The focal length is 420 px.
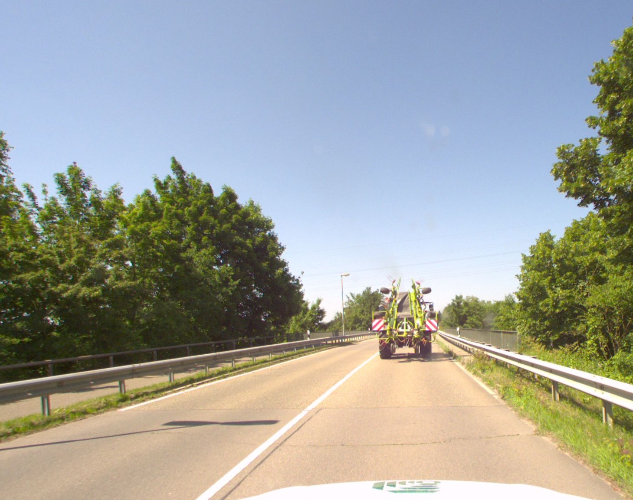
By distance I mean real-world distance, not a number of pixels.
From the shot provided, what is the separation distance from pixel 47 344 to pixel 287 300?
17552 mm

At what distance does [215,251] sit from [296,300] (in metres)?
8.18

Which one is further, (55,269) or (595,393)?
(55,269)

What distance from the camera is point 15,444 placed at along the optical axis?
6012mm

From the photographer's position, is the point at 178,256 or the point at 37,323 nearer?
the point at 37,323

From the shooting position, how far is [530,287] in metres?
16.4

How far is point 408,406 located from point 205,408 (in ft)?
11.9

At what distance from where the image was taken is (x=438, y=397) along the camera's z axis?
25.3ft

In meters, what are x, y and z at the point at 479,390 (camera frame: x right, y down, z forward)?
(3.45, 2.91, 8.16)

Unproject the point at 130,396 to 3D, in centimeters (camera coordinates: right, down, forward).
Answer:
(-379, 306, 937)

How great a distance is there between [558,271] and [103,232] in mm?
19779

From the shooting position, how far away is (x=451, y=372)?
11595mm

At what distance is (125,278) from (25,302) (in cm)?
377

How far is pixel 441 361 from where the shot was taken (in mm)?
15112

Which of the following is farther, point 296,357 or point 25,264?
point 296,357

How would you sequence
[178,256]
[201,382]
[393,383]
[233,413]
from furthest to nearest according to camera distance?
[178,256] → [201,382] → [393,383] → [233,413]

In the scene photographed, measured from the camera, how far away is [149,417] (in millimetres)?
7273

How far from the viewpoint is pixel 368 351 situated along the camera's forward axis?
22.7 m

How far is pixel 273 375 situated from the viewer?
42.0 feet

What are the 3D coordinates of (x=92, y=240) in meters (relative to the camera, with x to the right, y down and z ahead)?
(-8.50, -0.16, 18.95)

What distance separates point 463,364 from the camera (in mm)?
13851

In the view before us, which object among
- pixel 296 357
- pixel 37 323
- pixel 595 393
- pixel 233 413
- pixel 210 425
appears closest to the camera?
pixel 595 393

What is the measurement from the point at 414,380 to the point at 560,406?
477 cm
